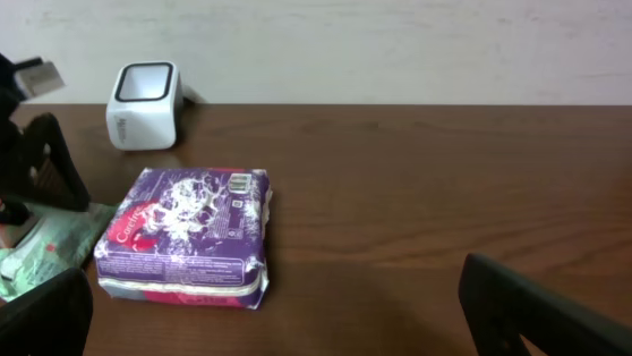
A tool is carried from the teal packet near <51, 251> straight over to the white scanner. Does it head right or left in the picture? Right
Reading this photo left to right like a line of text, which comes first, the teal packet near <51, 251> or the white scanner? The teal packet
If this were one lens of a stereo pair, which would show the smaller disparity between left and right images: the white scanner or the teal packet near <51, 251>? The white scanner
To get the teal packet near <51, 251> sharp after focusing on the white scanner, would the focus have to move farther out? No
